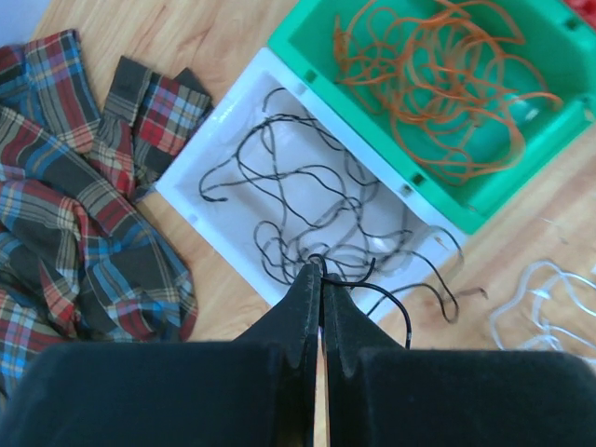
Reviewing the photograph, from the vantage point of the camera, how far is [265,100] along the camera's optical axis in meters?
0.277

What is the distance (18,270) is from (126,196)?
0.400ft

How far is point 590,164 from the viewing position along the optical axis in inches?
10.75

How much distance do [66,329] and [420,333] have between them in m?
0.319

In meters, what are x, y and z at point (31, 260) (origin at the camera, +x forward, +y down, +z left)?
(0.379, 0.034, 0.242)

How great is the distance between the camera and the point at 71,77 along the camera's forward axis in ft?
1.194

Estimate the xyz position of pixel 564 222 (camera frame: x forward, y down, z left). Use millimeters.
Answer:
(283, -1, -197)

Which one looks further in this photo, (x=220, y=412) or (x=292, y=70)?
(x=292, y=70)

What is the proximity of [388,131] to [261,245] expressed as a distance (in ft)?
0.403

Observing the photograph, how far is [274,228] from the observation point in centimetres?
31.5

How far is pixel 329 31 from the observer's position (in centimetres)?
25.7

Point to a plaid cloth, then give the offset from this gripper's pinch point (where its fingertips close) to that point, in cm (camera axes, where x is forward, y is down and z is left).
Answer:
(24, 187), offset (21.8, -5.1, 24.9)

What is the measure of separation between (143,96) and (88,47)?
0.266ft

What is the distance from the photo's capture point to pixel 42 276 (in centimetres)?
37.6

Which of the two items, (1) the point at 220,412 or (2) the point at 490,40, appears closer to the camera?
(1) the point at 220,412

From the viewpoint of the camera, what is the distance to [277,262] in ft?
0.974

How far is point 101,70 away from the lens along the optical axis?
1.211 feet

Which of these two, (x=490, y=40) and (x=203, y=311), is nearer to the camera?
(x=490, y=40)
